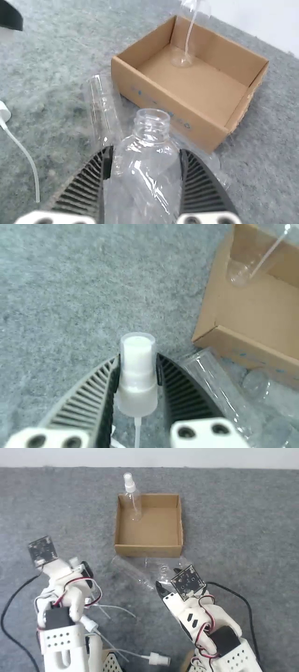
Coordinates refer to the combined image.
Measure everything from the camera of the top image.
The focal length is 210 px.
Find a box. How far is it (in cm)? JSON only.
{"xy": [161, 100], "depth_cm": 28.3}
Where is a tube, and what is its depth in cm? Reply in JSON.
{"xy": [25, 152], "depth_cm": 24.2}
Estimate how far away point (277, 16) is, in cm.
45.9
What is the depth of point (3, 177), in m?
0.230
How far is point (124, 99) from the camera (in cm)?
33.1
